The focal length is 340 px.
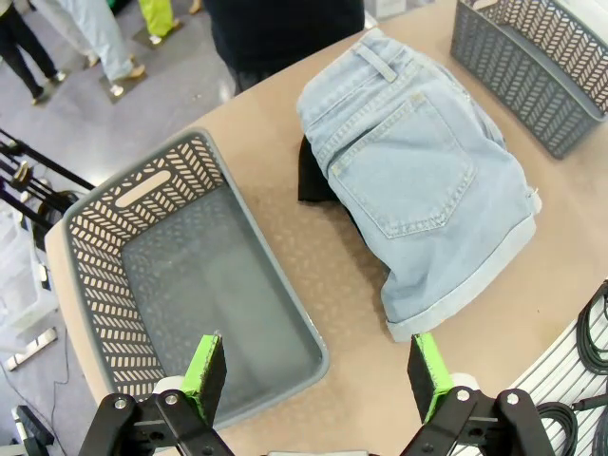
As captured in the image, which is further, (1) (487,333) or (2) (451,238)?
(1) (487,333)

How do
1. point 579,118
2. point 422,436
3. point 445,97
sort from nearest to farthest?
point 422,436 < point 445,97 < point 579,118

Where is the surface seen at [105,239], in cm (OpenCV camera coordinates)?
(-27.9, 1.9, 43.3)

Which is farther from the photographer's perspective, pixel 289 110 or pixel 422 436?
pixel 289 110

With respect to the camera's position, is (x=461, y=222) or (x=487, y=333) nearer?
(x=461, y=222)

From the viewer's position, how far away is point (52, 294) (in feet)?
4.549

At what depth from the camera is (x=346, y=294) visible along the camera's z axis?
1.371ft

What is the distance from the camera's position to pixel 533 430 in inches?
2.53

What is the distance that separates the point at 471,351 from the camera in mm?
372

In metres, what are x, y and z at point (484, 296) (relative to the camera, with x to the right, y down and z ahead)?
(0.231, 0.090, 0.392)

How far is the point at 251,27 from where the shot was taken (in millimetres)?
579

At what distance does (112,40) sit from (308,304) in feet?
6.193

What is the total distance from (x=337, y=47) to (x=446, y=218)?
0.399m

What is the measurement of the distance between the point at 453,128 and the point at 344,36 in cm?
45.1

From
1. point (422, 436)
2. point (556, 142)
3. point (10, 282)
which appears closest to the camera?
point (422, 436)

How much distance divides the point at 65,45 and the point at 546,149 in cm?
343.5

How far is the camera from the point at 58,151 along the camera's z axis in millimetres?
1754

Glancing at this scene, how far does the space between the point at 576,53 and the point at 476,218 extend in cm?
47.2

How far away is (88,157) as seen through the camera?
1685 millimetres

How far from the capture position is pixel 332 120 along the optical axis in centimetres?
36.1

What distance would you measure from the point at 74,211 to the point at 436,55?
61.6cm

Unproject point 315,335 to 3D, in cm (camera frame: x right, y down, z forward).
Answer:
(1.1, 9.3, 28.4)

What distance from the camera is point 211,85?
5.595 feet
